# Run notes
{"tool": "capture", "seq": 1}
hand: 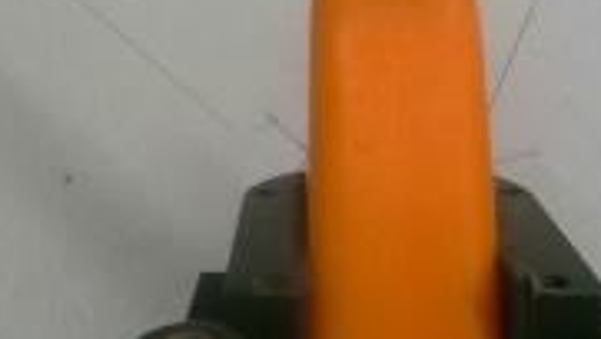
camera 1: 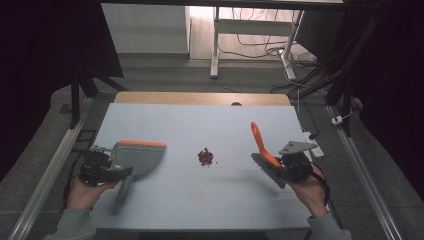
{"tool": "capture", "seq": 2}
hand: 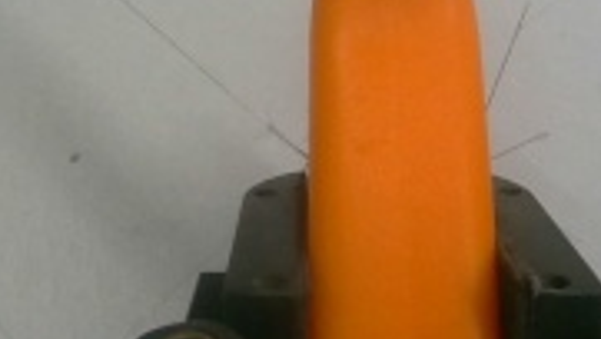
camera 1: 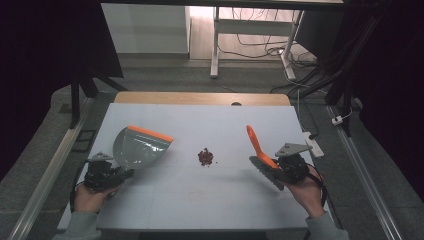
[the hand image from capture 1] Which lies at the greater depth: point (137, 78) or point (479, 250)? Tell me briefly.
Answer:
It would be point (137, 78).
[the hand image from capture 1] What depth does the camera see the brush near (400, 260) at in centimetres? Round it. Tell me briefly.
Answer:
I'd say 8 cm.
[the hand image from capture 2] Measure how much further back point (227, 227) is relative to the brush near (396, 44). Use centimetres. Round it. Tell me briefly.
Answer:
Point (227, 227) is farther by 11 cm.
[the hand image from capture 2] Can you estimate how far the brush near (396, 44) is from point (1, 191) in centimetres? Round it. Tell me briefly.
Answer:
Looks like 15 cm.
